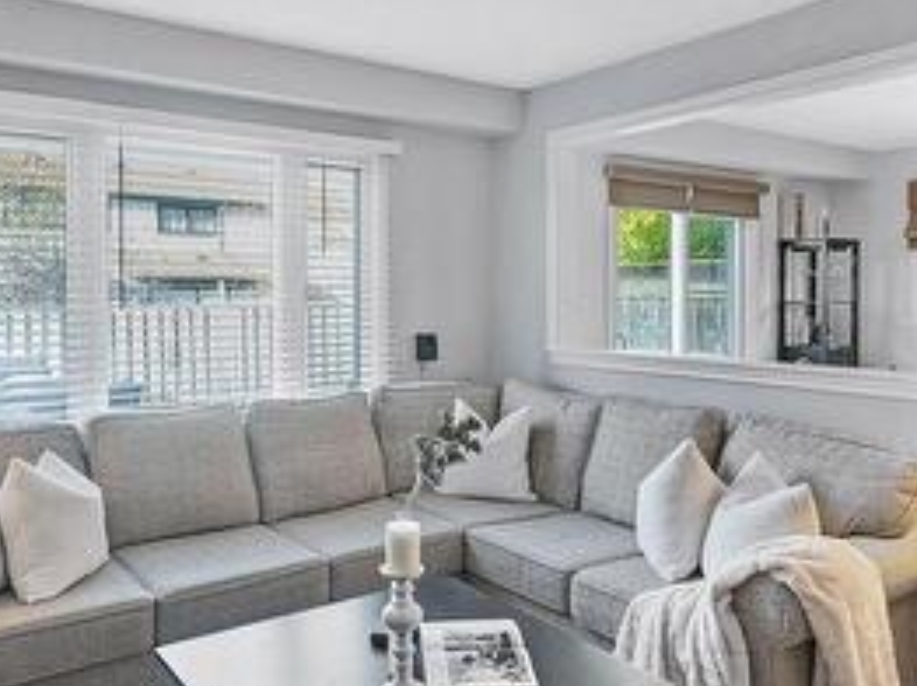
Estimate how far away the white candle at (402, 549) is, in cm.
198.4
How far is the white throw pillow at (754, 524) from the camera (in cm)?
255.7
